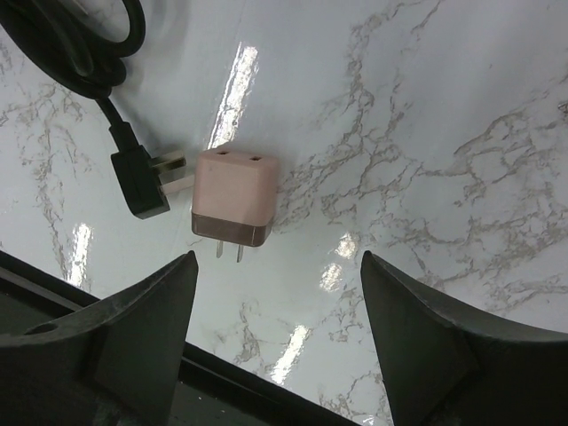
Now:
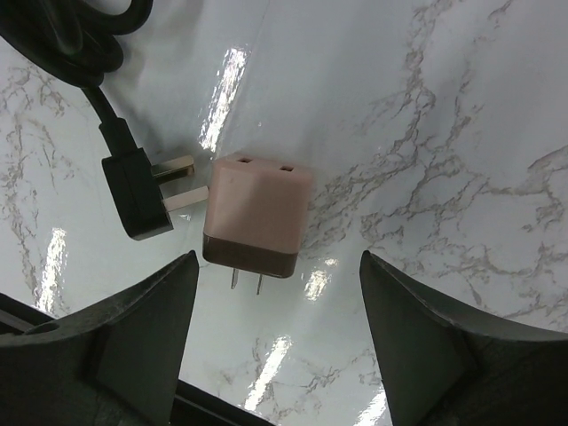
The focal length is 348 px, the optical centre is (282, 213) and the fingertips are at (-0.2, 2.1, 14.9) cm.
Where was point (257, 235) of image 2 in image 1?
[233, 212]
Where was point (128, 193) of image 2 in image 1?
[131, 182]
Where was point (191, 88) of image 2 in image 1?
[180, 95]
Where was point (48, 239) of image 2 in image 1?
[72, 222]
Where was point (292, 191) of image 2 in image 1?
[259, 177]
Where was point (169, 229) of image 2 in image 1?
[166, 210]
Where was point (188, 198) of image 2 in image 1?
[180, 184]
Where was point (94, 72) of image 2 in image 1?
[104, 87]
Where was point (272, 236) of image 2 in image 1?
[244, 212]
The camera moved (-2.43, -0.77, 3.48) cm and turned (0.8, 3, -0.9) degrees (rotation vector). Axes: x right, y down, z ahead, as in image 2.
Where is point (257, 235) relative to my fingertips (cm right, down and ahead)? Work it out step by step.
In image 1: (233, 212)
Lens distortion: small
Corrected for the turn = (233, 212) rotated by (-0.8, -3, 0.9) degrees = (214, 216)
Parallax in x = 214 − 257 = -43 px
Pixels from centre = 214 − 282 = -68 px
Depth = (focal length × move right − pixels from centre × move ahead) / parallax = (348 × (-2.43) − (-68) × 3.48) / (-43) = (-845.64 − (-236.64)) / (-43) = -609 / (-43) = 14.2 cm
Right of the camera = (x − centre x) × depth / focal length = (257 − 282) × 14.2 / 348 = -1.0 cm
Down from the camera = (y − centre y) × depth / focal length = (235 − 213) × 14.2 / 348 = 0.9 cm
Offset = (right, down, depth) − fingertips = (-1.0, 0.9, 14.2) − (-0.2, 2.1, 14.9) = (-0.8, -1.2, -0.7) cm
Is that point where the fingertips would close? maybe
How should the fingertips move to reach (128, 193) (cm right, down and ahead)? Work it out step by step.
In image 1: (131, 182)
Lens distortion: small
Corrected for the turn = (131, 182) rotated by (-0.8, -3, 0.9) degrees = (110, 184)
Parallax in x = 110 − 128 = -18 px
Pixels from centre = 110 − 282 = -172 px
Depth = (focal length × move right − pixels from centre × move ahead) / parallax = (348 × (-2.43) − (-172) × 3.48) / (-18) = (-845.64 − (-598.56)) / (-18) = -247.08 / (-18) = 13.7 cm
Right of the camera = (x − centre x) × depth / focal length = (128 − 282) × 13.7 / 348 = -6.1 cm
Down from the camera = (y − centre y) × depth / focal length = (193 − 213) × 13.7 / 348 = -0.8 cm
Offset = (right, down, depth) − fingertips = (-6.1, -0.8, 13.7) − (-0.2, 2.1, 14.9) = (-5.9, -2.9, -1.2) cm
Is that point where the fingertips would close? no
